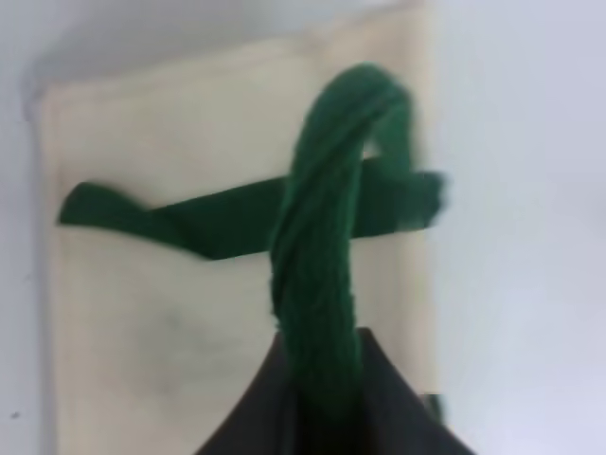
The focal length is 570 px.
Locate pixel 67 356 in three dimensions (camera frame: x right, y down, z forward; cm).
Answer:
(-15.3, 8.7, 37.9)

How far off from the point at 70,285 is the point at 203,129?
0.135 m

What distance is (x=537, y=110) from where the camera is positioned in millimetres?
408

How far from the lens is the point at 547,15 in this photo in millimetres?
412

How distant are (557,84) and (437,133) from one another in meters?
0.096

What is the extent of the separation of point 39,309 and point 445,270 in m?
0.270

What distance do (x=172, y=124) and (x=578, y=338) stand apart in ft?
1.035

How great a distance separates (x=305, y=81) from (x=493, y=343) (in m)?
0.219

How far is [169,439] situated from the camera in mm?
372

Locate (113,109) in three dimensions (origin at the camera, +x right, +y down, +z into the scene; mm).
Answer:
(-126, -77, 387)

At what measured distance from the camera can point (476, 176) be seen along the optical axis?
398mm

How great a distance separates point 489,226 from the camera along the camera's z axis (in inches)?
15.70

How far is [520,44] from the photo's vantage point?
408mm

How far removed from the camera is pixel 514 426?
0.394 meters

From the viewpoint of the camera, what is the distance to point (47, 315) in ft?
1.248

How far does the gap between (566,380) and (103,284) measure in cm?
32.2

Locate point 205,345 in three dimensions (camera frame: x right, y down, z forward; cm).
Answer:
(-6.3, 8.0, 37.9)

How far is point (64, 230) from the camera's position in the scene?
384 mm
